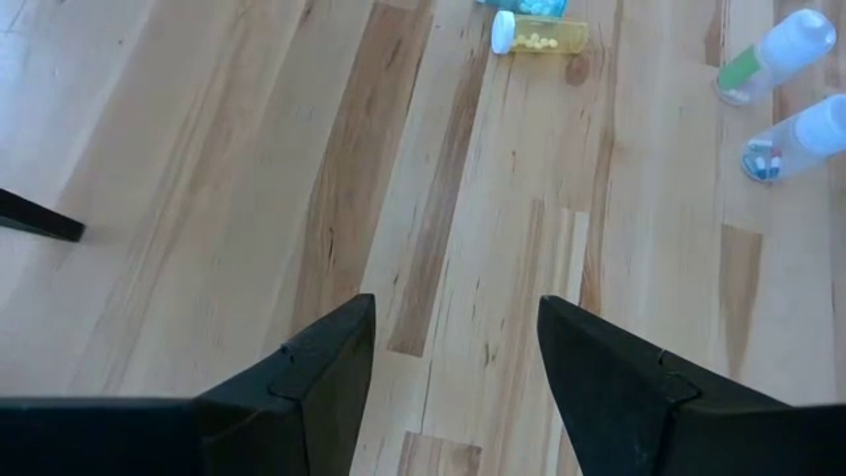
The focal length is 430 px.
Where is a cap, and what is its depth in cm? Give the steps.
Pixel: (821, 124)
Endpoints: (820, 102), (820, 155)
Apparent size = 155 - 102 = 53 px
Physical size ≈ 3.1 cm
Depth = focal length * physical size / apparent size = 430 * 3.1 / 53 = 25.2 cm
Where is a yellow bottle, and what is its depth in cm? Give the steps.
Pixel: (524, 33)
Endpoints: (492, 32), (587, 32)
Apparent size = 587 - 492 = 95 px
Physical size ≈ 6.8 cm
Depth = focal length * physical size / apparent size = 430 * 6.8 / 95 = 30.8 cm
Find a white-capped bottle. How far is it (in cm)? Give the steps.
Pixel: (800, 40)
Endpoints: (762, 40), (788, 78)
Apparent size = sqrt((788 - 762)^2 + (78 - 40)^2) = 46 px
Physical size ≈ 3.0 cm
Depth = focal length * physical size / apparent size = 430 * 3.0 / 46 = 28.0 cm
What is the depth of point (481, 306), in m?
0.255
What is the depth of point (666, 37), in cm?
32.2
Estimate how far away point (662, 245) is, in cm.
27.9
